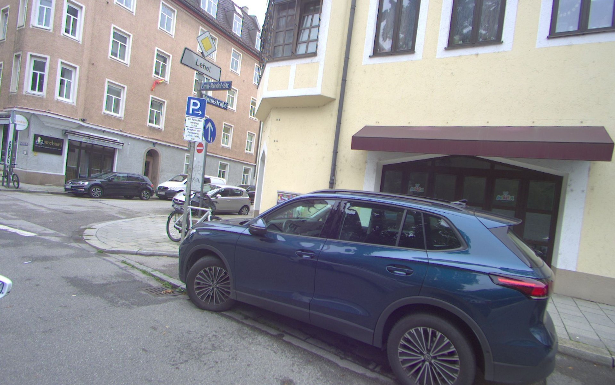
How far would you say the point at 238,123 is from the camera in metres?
30.7

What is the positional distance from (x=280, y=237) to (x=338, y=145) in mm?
5652

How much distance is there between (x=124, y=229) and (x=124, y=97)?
16.3 m

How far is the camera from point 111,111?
812 inches

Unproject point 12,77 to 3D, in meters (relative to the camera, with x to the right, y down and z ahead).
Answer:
(-16.33, -6.53, 17.42)

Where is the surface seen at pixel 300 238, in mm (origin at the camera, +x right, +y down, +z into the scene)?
(-92, 380, 3353)

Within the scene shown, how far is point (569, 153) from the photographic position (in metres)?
5.73

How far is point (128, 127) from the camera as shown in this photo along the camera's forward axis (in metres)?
21.6

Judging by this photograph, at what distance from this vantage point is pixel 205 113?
712cm

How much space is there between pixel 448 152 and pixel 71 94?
68.6ft

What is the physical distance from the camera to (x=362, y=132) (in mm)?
7915

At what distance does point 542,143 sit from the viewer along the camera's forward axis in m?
5.93

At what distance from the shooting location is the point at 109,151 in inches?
821

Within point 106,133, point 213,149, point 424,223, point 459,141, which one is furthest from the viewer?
point 213,149

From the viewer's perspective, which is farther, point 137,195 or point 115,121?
point 115,121

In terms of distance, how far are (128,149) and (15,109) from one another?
6.05m

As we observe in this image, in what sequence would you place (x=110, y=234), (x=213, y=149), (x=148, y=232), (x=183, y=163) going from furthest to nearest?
(x=213, y=149) > (x=183, y=163) > (x=148, y=232) > (x=110, y=234)

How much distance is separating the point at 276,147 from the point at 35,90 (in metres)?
20.0

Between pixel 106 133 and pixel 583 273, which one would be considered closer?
pixel 583 273

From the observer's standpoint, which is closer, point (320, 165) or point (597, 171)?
point (597, 171)

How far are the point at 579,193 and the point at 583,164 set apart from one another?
1.85ft

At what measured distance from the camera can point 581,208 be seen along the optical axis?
20.5 ft

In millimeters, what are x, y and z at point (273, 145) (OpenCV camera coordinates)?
(-1128, -1674, 9963)
